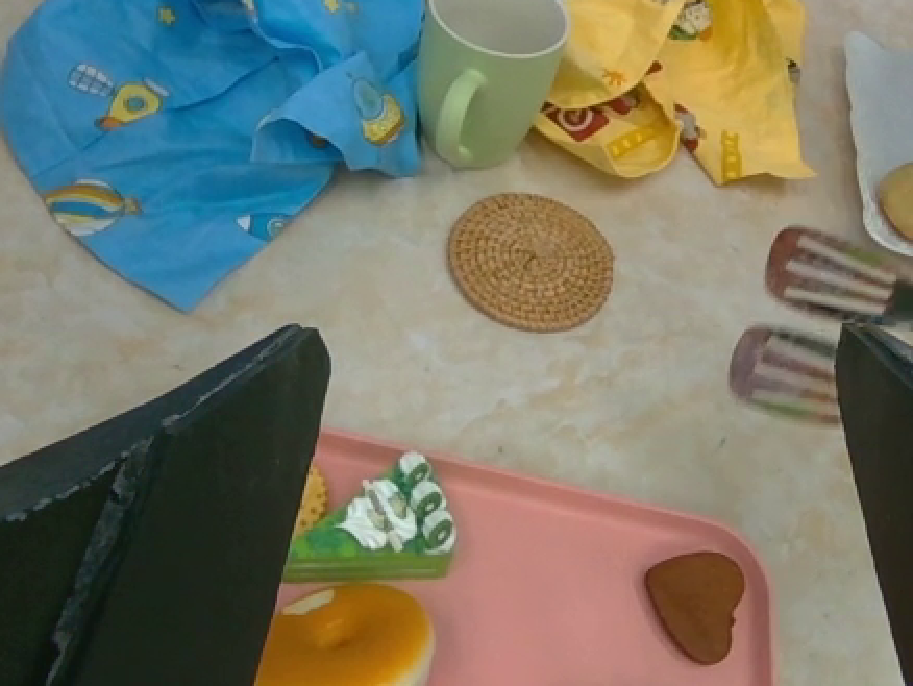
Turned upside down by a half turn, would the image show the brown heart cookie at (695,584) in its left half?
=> yes
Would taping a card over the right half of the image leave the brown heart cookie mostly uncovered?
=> no
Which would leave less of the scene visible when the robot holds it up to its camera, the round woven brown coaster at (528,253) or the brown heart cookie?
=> the round woven brown coaster
